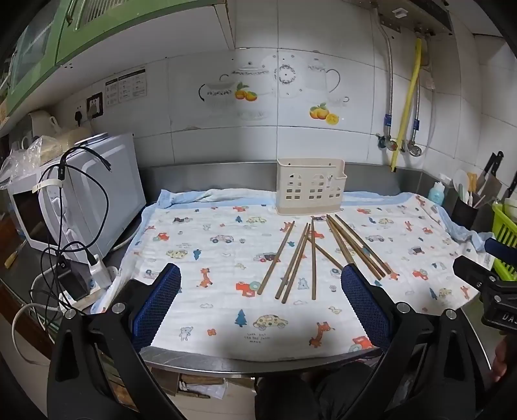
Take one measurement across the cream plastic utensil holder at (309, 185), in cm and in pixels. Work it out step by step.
Real span: about 15.5 cm
Edge pixels: (311, 158), (311, 214)
Span in pixels = 214 - 158 = 56 px
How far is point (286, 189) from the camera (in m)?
0.51
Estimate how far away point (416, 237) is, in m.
0.43
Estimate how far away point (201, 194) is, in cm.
60.1
